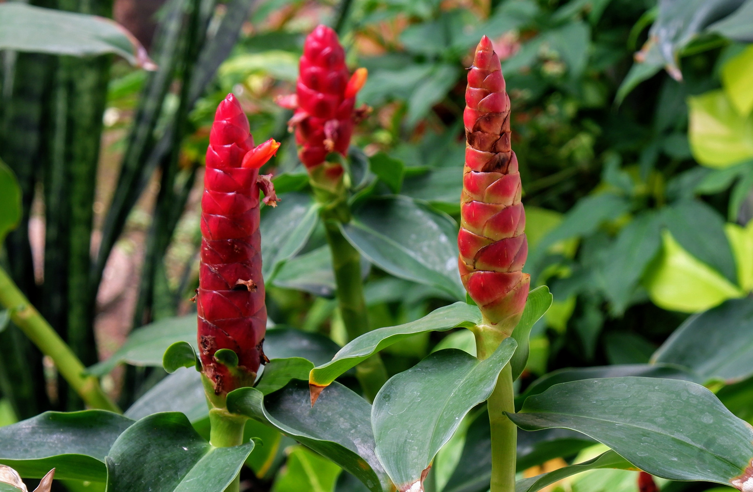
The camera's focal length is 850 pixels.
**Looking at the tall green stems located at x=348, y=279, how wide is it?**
1.6 centimeters.

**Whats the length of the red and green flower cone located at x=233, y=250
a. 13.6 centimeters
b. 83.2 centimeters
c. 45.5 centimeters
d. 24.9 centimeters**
a

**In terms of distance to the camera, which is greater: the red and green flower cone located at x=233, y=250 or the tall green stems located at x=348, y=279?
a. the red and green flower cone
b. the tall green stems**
b

